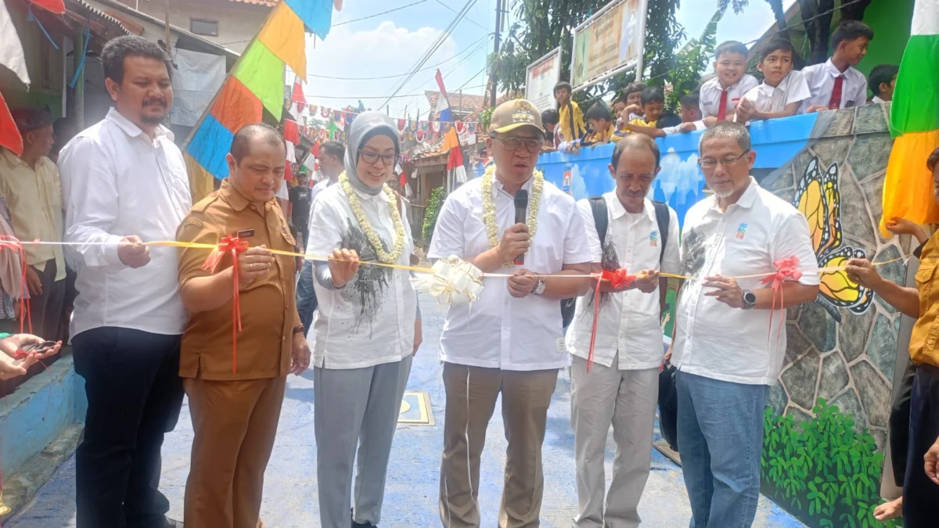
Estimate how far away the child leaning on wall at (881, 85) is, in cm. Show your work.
Endpoints: (883, 63), (883, 102)
Real size ~ 30.5 cm
Size in pixels = 102 - 63 = 39 px
Focal length ~ 620 px
Depth = focal length * real size / size in pixels = 620 * 30.5 / 39 = 484.9 cm
